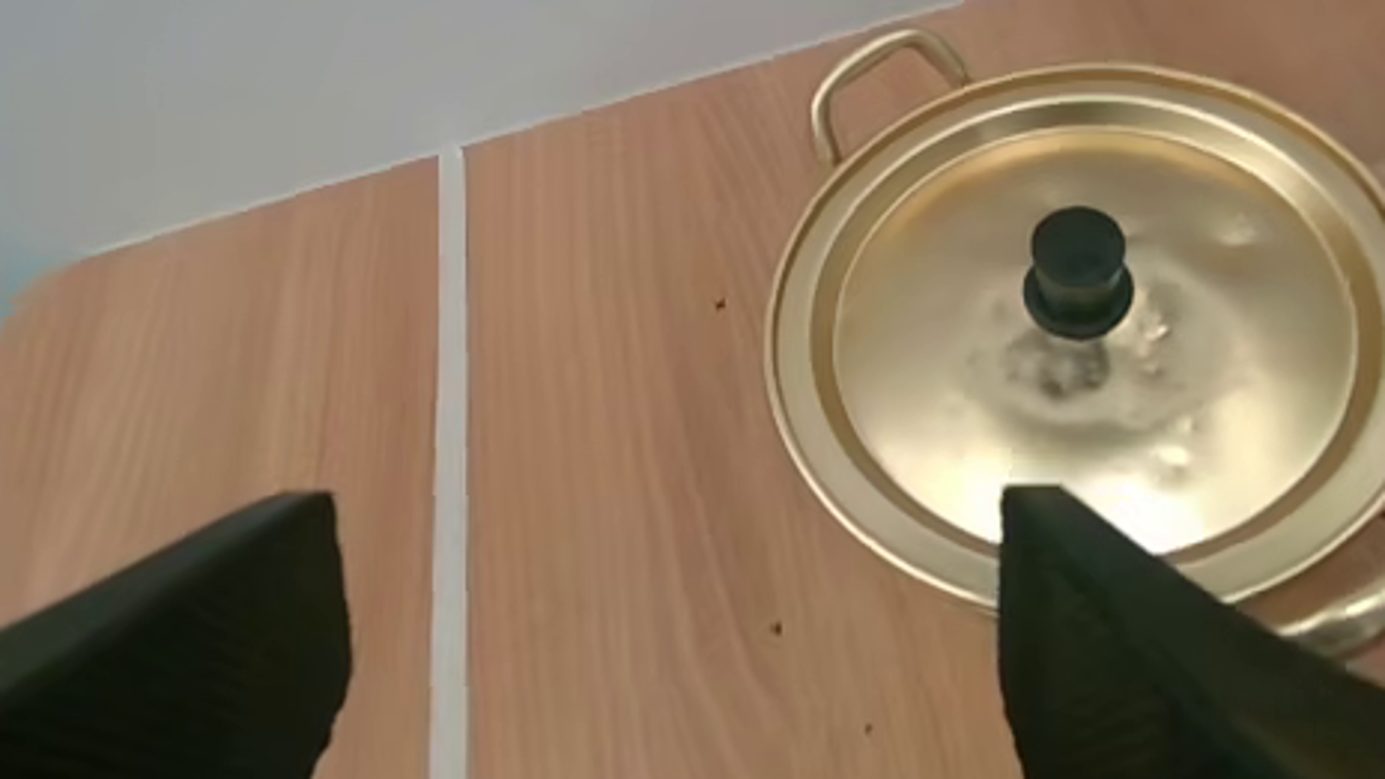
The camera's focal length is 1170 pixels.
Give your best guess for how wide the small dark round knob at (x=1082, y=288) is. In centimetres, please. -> 2.4 centimetres
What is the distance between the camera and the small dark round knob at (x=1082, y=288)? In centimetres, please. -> 28.1 centimetres
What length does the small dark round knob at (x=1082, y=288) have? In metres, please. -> 0.034 metres
